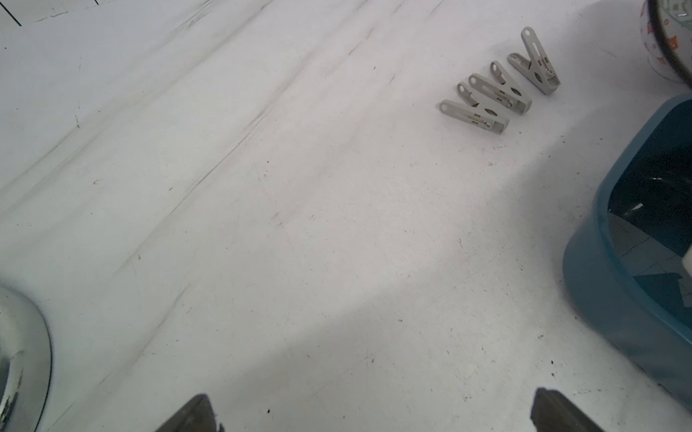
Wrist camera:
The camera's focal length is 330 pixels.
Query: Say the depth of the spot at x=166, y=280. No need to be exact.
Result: 0.22 m
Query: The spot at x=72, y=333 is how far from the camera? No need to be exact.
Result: 0.21 m
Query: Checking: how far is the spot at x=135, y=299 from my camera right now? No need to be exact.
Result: 0.22 m
